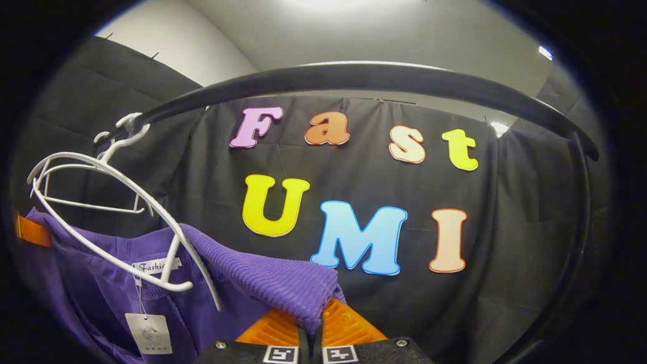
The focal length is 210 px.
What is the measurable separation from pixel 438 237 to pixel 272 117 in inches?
42.37

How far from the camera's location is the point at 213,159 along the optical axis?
3.310ft

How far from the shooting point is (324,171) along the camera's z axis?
2.931 ft

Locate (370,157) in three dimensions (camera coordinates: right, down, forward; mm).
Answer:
(215, -129, 890)

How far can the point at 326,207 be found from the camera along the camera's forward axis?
0.826 m

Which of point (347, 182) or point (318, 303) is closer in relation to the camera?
point (318, 303)

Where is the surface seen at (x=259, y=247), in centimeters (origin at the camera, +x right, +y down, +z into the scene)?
(-27.6, 32.1, 79.2)

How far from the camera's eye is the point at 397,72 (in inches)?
3.19

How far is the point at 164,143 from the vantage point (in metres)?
0.943

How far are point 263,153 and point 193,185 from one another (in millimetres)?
451

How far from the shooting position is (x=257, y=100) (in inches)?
45.71

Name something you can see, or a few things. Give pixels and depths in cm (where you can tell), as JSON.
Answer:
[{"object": "rail", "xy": [378, 76], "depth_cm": 8.5}, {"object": "hanger", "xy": [115, 186]}, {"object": "garment", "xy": [115, 283]}, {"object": "white paper tag", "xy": [149, 333]}]

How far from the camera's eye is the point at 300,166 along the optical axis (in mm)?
922

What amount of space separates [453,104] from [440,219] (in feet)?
8.315

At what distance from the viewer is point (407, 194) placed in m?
0.797

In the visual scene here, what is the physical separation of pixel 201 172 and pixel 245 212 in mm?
413

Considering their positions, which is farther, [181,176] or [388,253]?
[181,176]

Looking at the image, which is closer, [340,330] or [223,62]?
[340,330]
